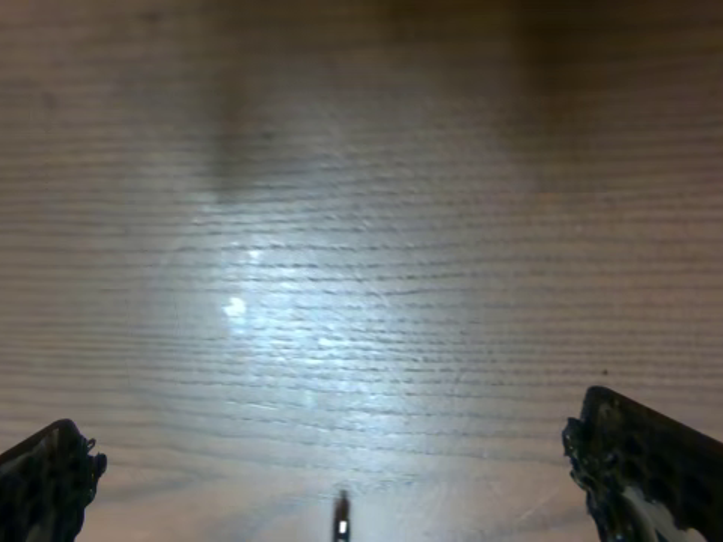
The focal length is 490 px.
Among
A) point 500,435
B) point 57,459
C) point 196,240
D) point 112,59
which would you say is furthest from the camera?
point 500,435

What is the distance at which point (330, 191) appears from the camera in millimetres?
142

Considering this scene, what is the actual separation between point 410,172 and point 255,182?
4.5 centimetres

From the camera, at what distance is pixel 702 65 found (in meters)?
0.130

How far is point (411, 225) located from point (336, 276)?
0.092ft

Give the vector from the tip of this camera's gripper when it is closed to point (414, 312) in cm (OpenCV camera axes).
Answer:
(2.6, -2.1, 6.5)

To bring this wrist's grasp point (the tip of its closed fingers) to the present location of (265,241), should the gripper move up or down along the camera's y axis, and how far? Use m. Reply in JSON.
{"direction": "up", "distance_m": 0.043}

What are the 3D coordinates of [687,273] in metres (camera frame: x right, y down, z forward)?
(0.097, 0.001, 0.155)

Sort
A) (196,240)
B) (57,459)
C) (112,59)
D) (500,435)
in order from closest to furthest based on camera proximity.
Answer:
(57,459)
(112,59)
(196,240)
(500,435)

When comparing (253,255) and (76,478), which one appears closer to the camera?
(76,478)

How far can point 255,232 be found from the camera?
147 millimetres

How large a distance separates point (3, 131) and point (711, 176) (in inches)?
7.88

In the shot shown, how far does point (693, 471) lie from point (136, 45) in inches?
5.71

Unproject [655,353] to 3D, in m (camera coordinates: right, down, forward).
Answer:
(0.095, 0.027, 0.167)

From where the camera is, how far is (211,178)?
5.49 inches

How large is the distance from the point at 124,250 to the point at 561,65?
0.444ft

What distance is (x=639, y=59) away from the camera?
12.9cm

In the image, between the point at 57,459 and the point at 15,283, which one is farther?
the point at 15,283

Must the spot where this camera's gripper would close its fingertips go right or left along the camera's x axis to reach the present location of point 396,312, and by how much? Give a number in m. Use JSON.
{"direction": "right", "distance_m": 0.021}

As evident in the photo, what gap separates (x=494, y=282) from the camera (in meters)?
0.155

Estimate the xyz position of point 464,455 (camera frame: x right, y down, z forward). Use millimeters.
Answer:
(38, 68, 185)

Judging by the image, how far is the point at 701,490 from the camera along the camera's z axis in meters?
0.066

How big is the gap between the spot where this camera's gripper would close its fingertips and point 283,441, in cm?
9.5

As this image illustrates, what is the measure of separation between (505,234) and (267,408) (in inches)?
3.99

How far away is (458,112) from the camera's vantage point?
5.26 inches

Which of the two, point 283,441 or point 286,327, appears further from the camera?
point 283,441

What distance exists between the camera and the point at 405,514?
199mm
